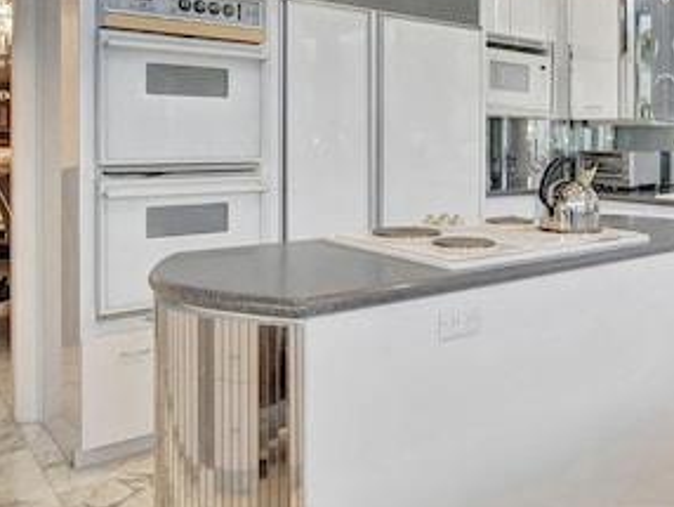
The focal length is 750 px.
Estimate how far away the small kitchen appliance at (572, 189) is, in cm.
215.0
